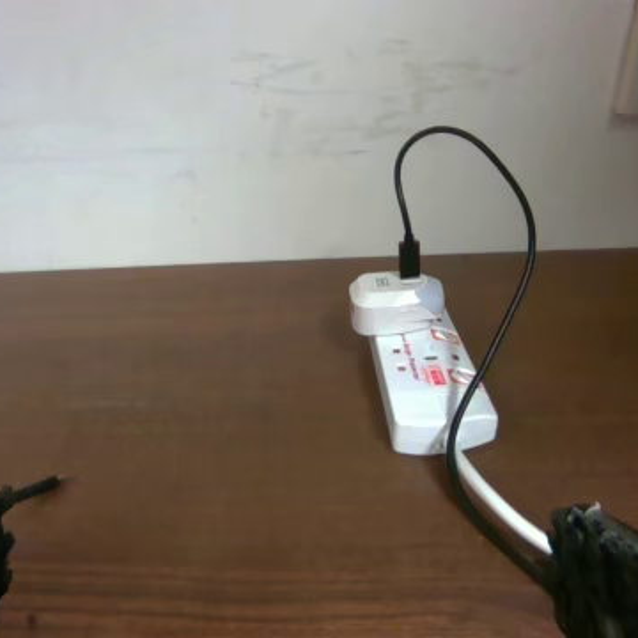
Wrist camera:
Which way is the white adapter block at pixel (389, 295) from the gripper, left or right? right
Forward gap along the approach axis between gripper tips and the white adapter block at pixel (389, 295)? Roughly is fine. 32 cm
